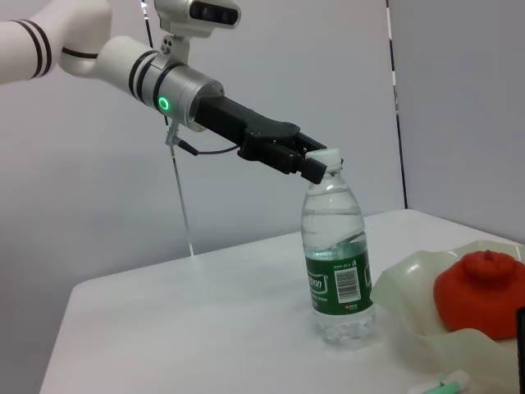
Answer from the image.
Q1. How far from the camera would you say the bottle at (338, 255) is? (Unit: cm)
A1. 44.6 centimeters or so.

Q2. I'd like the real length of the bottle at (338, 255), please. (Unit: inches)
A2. It measures roughly 7.1 inches.

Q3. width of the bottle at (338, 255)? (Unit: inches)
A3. Somewhere near 2.3 inches.

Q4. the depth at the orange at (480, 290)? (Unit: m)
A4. Roughly 0.443 meters from the viewpoint.

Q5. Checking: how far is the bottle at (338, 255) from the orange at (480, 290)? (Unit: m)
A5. Straight line: 0.128 meters.

